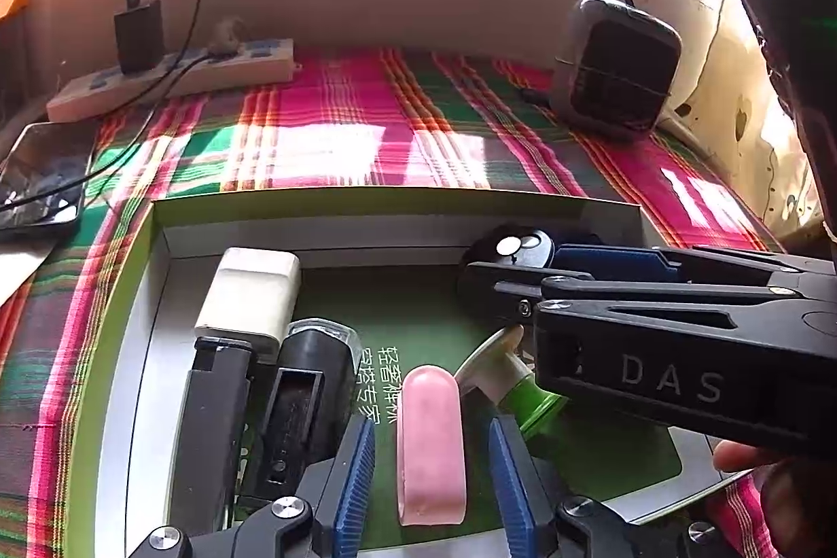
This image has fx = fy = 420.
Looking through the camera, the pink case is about 11.1 cm away.
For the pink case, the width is 1.9 cm.
